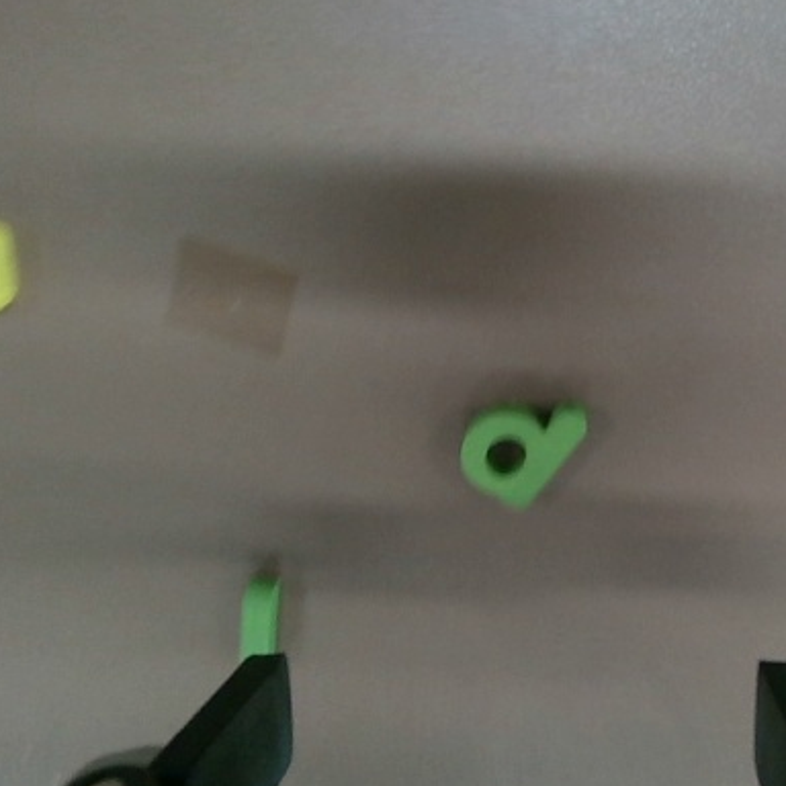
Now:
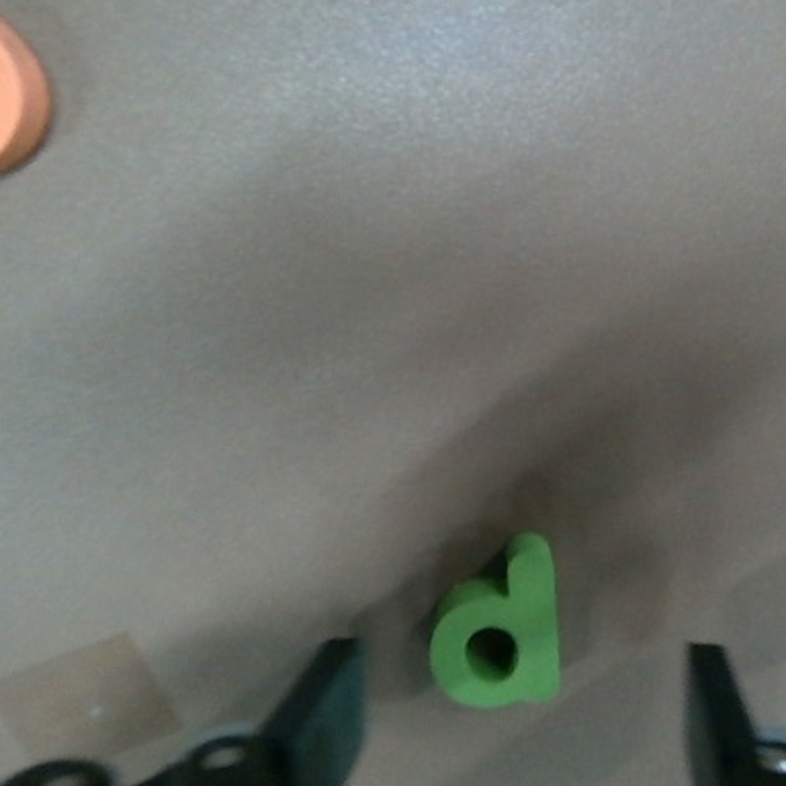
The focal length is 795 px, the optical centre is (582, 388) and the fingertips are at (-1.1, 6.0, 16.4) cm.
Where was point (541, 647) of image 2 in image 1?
[536, 475]
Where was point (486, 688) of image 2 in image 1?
[484, 473]
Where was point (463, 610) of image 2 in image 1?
[510, 421]
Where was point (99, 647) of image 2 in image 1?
[266, 268]
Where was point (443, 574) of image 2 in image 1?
[510, 387]
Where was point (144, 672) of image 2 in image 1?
[285, 307]
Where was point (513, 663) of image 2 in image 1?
[512, 472]
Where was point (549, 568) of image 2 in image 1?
[580, 434]
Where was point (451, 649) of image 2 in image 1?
[485, 438]
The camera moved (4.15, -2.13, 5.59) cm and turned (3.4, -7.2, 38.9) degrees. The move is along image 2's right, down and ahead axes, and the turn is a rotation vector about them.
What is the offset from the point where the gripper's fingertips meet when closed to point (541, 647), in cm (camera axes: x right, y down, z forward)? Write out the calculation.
Match in image 1: (536, 475)
Lens distortion: small
With the camera's turn undone = (536, 475) rotated by (-3.4, 7.2, -38.9) degrees = (710, 497)
Disparity in x = 710 - 541 = 169 px
Pixels from centre = 710 - 582 = 128 px
Depth = (focal length * move right - pixels from centre * move ahead) / disparity = (795 * 4.15 - 128 * 5.59) / 169 = (3299.25 - 715.52) / 169 = 2583.73 / 169 = 15.3 cm
Right of the camera = (x - centre x) * depth / focal length = (541 - 582) * 15.3 / 795 = -0.8 cm
Down from the camera = (y - centre y) * depth / focal length = (647 - 388) * 15.3 / 795 = 5.0 cm
From the fingertips = (right, down, depth) - fingertips = (-0.8, 5.0, 15.3) - (-1.1, 6.0, 16.4) = (0.3, -1.0, -1.1) cm
Is that point where the fingertips would close? maybe
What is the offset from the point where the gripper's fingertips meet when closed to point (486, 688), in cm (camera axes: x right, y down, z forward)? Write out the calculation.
Match in image 1: (484, 473)
Lens distortion: small
With the camera's turn undone = (484, 473) rotated by (-3.4, 7.2, -38.9) degrees = (667, 528)
Disparity in x = 667 - 486 = 181 px
Pixels from centre = 667 - 582 = 85 px
Depth = (focal length * move right - pixels from centre * move ahead) / disparity = (795 * 4.15 - 85 * 5.59) / 181 = (3299.25 - 475.15) / 181 = 2824.1 / 181 = 15.6 cm
Right of the camera = (x - centre x) * depth / focal length = (486 - 582) * 15.6 / 795 = -1.9 cm
Down from the camera = (y - centre y) * depth / focal length = (688 - 388) * 15.6 / 795 = 5.9 cm
From the fingertips = (right, down, depth) - fingertips = (-1.9, 5.9, 15.6) - (-1.1, 6.0, 16.4) = (-0.8, -0.1, -0.8) cm
Is that point where the fingertips would close? yes
